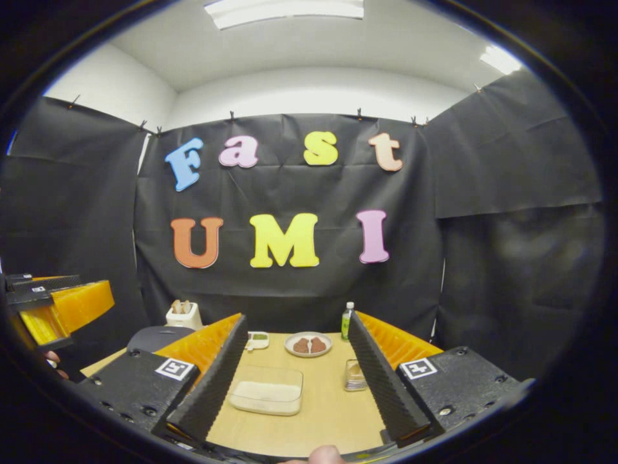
Could you tell me how far apart point [407, 136] and point [158, 158] really are (m)? A rough figure will do. Just the number.
1.61

How distant is point [392, 132] from point [192, 296] (m)? A rough figure will do. Just the number.
1.70

From where this photo was taken, how far away is point [158, 158] (m)? A rough figure will do. Just the number.
0.91

distance from camera to point [192, 296] (m)? A rough figure will do. Just the number.
0.95

What distance separates point [420, 251] from point [302, 167] (m)? A rough figure will do. Just the number.
0.85

what is distance of point [425, 331] to the camera
Give it in m. A rough figure will do. Just the number.
0.99

please estimate depth for point [420, 251]
Give it in m. A rough figure will do. Just the number.
1.06

i need the depth for point [407, 136]
Give it in m. A rough figure will do. Just the number.
1.17

